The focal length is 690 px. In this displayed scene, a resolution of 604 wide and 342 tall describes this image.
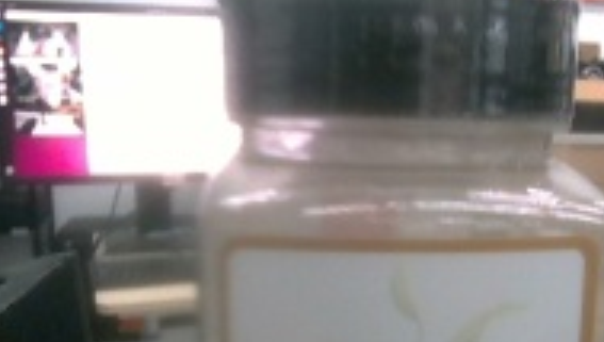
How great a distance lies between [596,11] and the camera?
3071 millimetres

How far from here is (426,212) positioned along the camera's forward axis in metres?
0.098

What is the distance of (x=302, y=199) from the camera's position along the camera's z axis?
0.101m

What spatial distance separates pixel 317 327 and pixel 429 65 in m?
0.041

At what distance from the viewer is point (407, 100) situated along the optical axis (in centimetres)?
10.1

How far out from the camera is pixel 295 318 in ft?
0.316

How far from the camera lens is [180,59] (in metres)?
1.489

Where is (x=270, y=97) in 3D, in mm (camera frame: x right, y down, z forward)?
(-5, -11, 109)

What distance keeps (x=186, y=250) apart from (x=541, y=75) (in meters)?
1.398

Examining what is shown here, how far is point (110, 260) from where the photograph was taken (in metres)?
1.395

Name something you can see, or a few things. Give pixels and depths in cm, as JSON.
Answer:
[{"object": "ground black pepper jar", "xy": [410, 334], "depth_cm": 9.5}]

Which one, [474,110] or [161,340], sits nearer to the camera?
[474,110]

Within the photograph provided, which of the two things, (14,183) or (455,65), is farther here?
(14,183)

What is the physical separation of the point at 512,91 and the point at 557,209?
0.062ft

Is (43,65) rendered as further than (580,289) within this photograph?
Yes

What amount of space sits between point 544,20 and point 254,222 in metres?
0.053

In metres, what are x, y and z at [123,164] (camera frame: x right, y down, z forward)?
(-0.366, -0.009, 1.482)

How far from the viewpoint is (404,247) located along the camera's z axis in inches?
3.73
